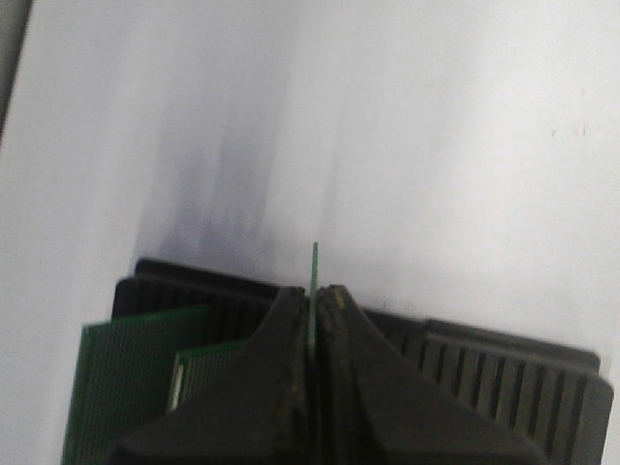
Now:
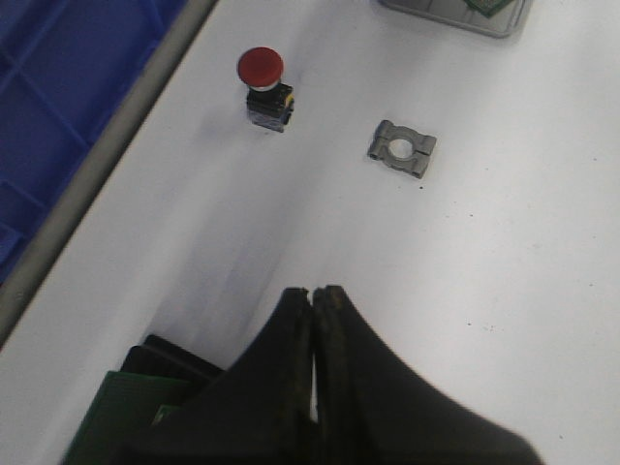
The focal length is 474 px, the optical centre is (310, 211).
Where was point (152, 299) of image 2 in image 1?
[127, 213]
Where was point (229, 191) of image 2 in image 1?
[185, 41]
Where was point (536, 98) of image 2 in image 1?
out of view
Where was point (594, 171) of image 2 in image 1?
out of view
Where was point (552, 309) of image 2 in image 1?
out of view
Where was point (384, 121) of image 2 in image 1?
out of view
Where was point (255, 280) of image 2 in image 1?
[257, 154]
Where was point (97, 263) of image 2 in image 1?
[37, 184]
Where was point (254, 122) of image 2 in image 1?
out of view
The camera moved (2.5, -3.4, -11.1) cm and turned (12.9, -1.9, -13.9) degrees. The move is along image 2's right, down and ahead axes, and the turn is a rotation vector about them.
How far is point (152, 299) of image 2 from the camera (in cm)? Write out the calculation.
In image 1: (127, 213)
Lens distortion: small
With the camera's turn undone = (127, 213) rotated by (-12.9, 1.9, 13.9) degrees = (134, 277)
Disparity in y = 277 - 299 = -22 px
Pixels from centre = 277 - 211 = 66 px
Depth = (focal length * move down - pixels from centre * move ahead) / disparity = (474 * (-3.4) - 66 * (-11.1)) / (-22) = (-1611.6 - (-732.6)) / (-22) = -879 / (-22) = 40.0 cm
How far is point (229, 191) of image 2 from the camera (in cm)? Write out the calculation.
In image 1: (185, 41)
Lens distortion: small
With the camera's turn undone = (185, 41) rotated by (-12.9, 1.9, 13.9) degrees = (237, 133)
Disparity in y = 133 - 191 = -58 px
Pixels from centre = 133 - 211 = -78 px
Depth = (focal length * move down - pixels from centre * move ahead) / disparity = (474 * (-3.4) - (-78) * (-11.1)) / (-58) = (-1611.6 - 865.8) / (-58) = -2477.4 / (-58) = 42.7 cm
